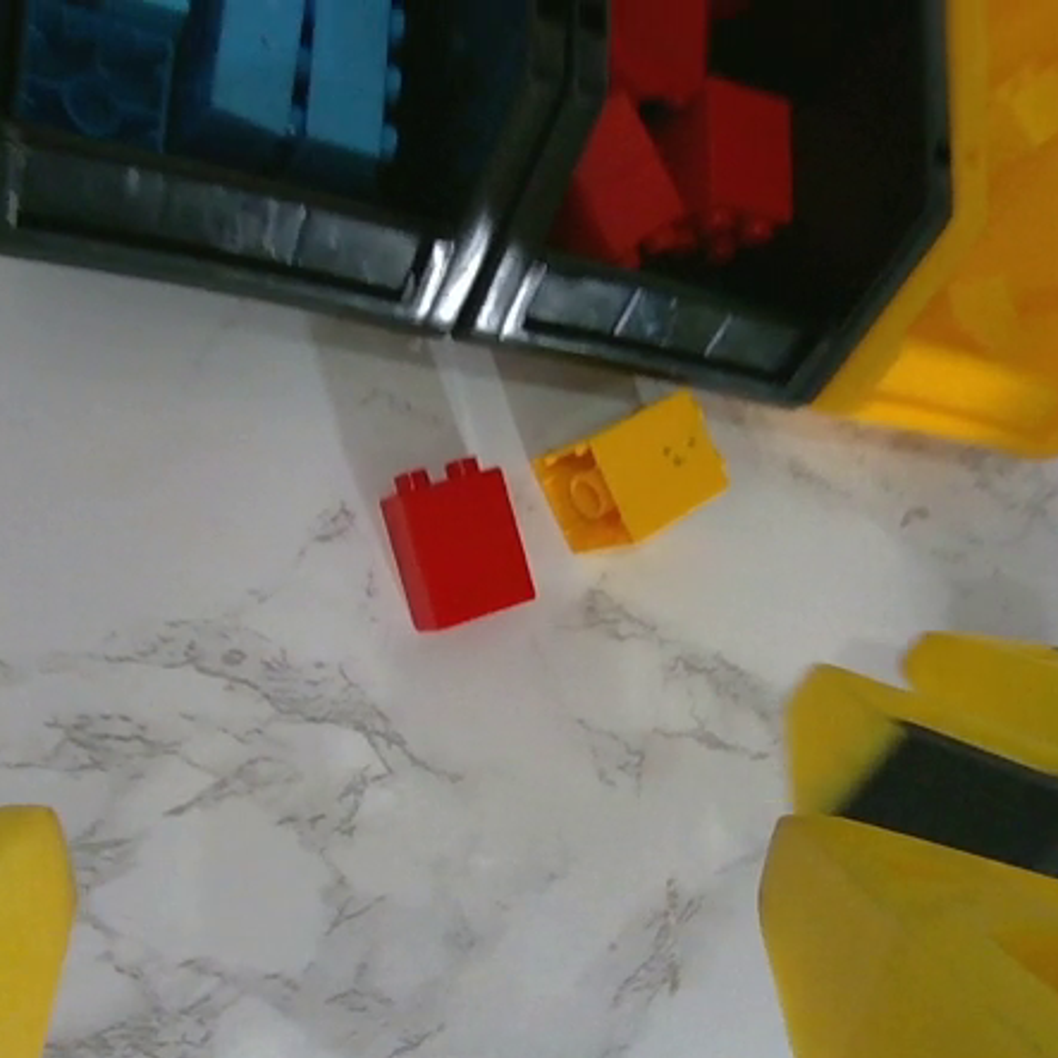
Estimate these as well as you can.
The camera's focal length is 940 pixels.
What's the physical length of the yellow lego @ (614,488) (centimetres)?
4.9 centimeters
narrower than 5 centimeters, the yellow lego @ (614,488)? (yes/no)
yes
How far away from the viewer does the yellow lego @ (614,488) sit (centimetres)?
25.1 centimeters
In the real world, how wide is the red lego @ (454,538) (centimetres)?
3.3 centimeters
